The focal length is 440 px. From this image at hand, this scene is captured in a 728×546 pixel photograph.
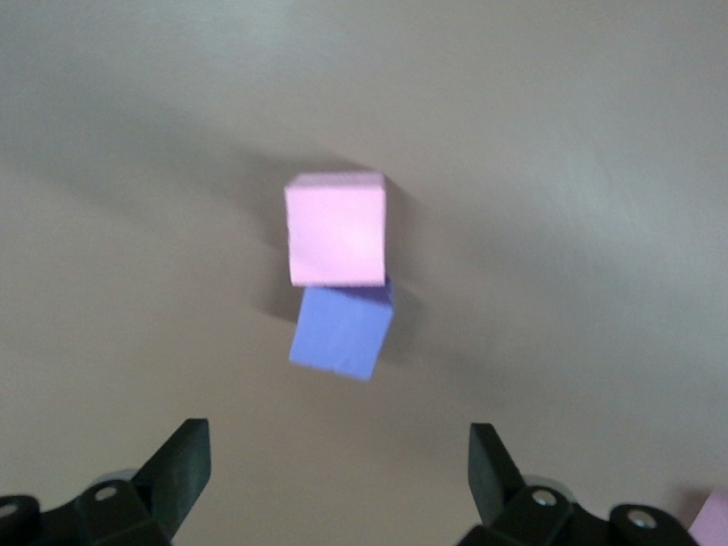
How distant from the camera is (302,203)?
26.6 cm

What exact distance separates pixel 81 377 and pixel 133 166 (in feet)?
0.649

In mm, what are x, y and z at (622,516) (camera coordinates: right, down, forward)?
(56, 53, 96)

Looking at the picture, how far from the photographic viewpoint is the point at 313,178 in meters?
0.304

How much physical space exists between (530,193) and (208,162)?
0.235 m

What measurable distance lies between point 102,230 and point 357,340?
0.216 m

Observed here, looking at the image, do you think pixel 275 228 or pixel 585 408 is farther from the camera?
pixel 585 408

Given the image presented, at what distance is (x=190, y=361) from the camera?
377 millimetres

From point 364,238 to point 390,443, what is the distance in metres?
0.218

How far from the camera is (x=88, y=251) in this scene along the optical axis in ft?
1.130

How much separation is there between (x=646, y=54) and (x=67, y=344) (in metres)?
0.492

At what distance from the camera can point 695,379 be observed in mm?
371

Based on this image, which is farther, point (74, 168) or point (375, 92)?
point (74, 168)

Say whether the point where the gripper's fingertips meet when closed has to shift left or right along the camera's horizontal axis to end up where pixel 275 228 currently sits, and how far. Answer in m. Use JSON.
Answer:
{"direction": "left", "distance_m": 0.059}

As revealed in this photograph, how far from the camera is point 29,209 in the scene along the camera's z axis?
333 millimetres

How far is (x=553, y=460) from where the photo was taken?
404 millimetres

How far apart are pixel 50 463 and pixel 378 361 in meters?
0.335

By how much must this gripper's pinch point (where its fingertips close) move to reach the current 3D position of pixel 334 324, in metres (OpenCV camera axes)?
(-0.011, -0.031, 0.132)

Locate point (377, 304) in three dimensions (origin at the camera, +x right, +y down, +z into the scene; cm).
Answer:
(0.6, 1.7, 29.1)

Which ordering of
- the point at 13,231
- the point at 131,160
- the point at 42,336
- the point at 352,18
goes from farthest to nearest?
the point at 42,336
the point at 13,231
the point at 131,160
the point at 352,18

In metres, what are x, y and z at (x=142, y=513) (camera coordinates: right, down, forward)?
(-0.051, 0.054, 0.099)

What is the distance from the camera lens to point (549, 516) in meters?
0.097

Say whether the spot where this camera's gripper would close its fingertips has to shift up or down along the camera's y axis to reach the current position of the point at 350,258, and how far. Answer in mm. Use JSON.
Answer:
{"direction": "up", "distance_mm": 74}

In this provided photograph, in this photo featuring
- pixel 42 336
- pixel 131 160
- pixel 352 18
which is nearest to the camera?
pixel 352 18

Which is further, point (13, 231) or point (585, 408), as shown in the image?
point (585, 408)

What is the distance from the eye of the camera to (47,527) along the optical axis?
101mm

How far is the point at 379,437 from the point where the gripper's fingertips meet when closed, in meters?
0.250
